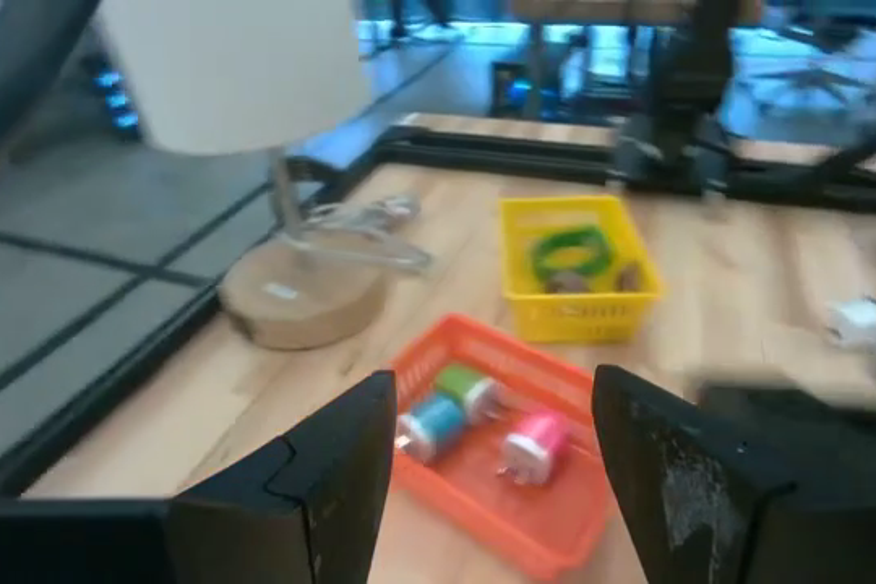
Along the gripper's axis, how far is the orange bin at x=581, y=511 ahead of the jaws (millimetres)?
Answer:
147 mm
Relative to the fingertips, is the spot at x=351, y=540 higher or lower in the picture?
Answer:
Lower
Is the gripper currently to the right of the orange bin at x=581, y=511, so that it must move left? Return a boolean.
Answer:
False
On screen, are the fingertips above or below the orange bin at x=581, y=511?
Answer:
Above
